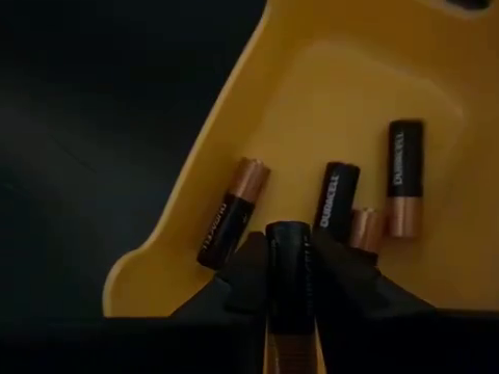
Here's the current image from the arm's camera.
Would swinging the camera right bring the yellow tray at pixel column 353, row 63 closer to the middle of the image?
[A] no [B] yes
[B] yes
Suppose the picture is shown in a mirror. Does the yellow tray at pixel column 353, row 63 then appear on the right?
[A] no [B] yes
[A] no
